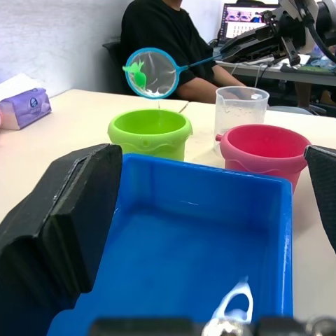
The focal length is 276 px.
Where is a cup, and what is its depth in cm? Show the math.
Location: (241, 111)
Edges: (214, 119), (262, 122)
Apparent span = √((262 - 214)² + (122 - 119)²) = 48 px
Real span ≈ 7.4 cm
Distance = focal length · real span / apparent span = 276 · 7.4 / 48 = 42.6 cm
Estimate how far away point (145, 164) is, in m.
0.308
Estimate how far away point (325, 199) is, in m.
0.086
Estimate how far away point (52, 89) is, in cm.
77.0
